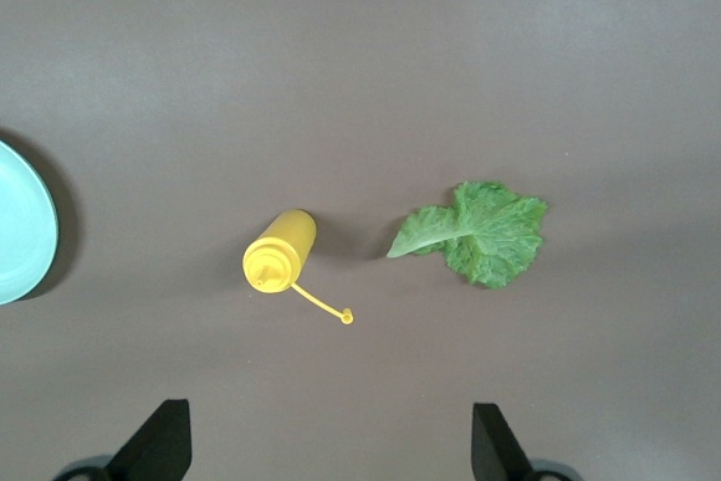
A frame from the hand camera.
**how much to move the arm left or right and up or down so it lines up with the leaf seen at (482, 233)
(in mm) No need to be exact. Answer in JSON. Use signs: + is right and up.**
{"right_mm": 137, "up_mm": 26}

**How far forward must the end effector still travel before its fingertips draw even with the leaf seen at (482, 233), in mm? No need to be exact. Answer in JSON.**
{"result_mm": 349}

